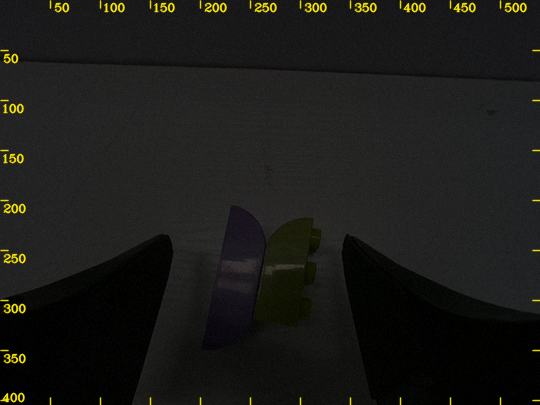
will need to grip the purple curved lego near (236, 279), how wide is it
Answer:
Somewhere near 0.7 inches.
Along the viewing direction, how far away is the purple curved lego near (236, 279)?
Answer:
5.7 inches, roughly.
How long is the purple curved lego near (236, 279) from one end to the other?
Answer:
Somewhere around 2.3 inches.
